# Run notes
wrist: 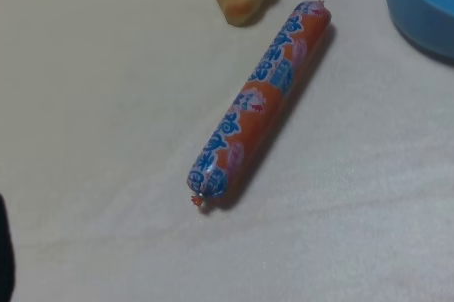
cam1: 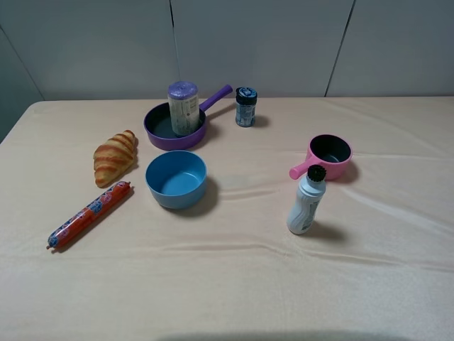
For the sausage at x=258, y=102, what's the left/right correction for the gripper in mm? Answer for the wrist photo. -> right 14mm
